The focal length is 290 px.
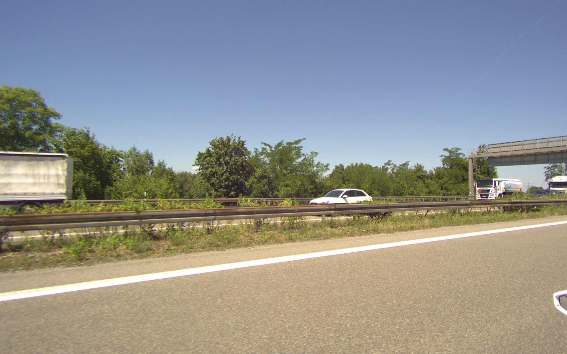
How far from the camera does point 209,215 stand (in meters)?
7.45

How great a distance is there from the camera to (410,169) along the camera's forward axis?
44492 mm

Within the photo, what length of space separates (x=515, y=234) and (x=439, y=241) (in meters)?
3.04

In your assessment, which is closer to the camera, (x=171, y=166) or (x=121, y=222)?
(x=121, y=222)

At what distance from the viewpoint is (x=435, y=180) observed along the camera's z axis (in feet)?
153

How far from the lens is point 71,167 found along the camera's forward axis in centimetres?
1648

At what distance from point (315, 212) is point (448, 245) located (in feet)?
12.3

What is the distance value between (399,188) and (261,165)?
71.6 ft

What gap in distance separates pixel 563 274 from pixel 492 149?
5134 cm

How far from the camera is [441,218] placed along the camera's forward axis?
11.3 metres

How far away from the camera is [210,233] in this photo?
7.06 meters

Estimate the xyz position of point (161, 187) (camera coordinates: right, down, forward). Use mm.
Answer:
(-11530, 777, 26959)

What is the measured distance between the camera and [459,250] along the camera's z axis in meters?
6.50

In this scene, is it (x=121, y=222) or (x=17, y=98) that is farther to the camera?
(x=17, y=98)

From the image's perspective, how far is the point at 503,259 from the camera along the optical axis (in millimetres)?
5783

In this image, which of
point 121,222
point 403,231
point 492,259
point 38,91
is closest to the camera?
point 492,259

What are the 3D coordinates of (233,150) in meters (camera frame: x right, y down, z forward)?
(-5.66, -3.03, 31.66)

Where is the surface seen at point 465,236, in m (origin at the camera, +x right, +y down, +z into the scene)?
(5.03, 1.55, 8.11)

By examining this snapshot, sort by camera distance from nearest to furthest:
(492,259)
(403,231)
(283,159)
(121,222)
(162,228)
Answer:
(492,259) < (121,222) < (162,228) < (403,231) < (283,159)

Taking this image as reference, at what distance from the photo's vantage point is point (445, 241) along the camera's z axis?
24.4 ft

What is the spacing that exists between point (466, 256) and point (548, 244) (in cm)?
317

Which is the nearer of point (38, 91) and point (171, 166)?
point (38, 91)

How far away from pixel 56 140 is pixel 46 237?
75.8 feet
